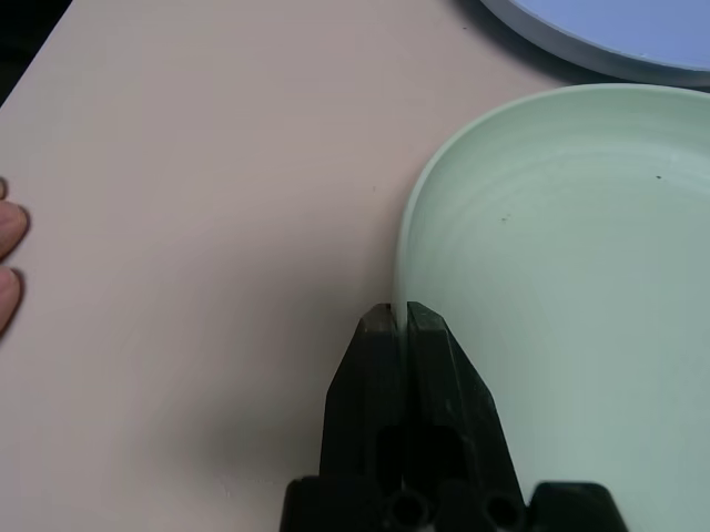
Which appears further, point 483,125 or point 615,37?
point 615,37

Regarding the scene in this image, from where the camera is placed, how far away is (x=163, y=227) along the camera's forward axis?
153 millimetres

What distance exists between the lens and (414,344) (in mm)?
96

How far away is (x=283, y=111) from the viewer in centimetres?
17.0

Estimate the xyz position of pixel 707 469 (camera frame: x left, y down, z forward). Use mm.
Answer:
(-94, 54, 116)

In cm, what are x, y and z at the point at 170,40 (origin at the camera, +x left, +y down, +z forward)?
(7.9, -9.8, 18.4)

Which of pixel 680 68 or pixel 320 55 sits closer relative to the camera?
pixel 680 68

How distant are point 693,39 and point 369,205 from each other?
0.155m

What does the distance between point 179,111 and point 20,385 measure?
4.36 inches

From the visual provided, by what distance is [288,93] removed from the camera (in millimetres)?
173

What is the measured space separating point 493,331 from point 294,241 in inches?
2.82

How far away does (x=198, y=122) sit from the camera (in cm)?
16.9

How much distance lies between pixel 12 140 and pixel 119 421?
0.393 ft

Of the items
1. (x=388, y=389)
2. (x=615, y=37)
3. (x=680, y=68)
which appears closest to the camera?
(x=388, y=389)

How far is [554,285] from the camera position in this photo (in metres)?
0.133

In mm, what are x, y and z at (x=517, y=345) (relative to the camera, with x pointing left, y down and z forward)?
(-47, 22, 126)

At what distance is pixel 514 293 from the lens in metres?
0.131

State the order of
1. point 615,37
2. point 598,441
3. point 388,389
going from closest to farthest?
point 388,389, point 598,441, point 615,37

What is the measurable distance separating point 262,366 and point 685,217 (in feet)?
0.476

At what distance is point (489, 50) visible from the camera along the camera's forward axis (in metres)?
0.181

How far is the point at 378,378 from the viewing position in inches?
3.37

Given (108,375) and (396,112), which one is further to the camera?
(396,112)

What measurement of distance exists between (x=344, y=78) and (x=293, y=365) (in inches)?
4.55
